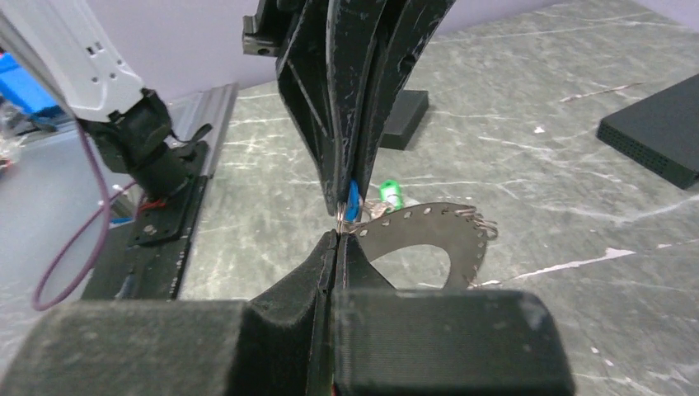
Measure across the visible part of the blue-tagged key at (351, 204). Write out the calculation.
True span ≈ 2.2 cm
Opposite edges: (351, 222), (353, 179)
Span in the image = √((353 − 351)² + (222 − 179)²) = 43 px
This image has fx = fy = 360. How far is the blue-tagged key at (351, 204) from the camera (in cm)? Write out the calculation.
Distance from the camera = focal length × true span / span in the image = 360 × 2.2 / 43 = 18.4 cm
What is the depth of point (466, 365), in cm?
3.0
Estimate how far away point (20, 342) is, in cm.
38.4
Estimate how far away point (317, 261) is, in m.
0.107
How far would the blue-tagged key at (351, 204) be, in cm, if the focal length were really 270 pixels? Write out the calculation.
Distance from the camera = focal length × true span / span in the image = 270 × 2.2 / 43 = 13.8 cm
